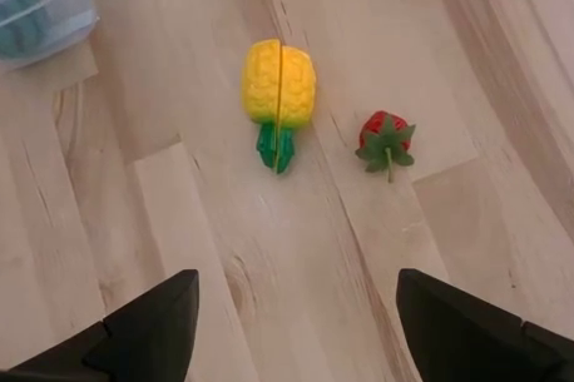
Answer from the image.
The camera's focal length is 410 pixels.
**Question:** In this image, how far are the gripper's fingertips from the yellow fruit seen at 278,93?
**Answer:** The gap is 165 mm.

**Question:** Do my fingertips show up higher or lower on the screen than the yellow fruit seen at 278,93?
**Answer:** In the picture, the fingertips appear lower than the yellow fruit seen at 278,93.

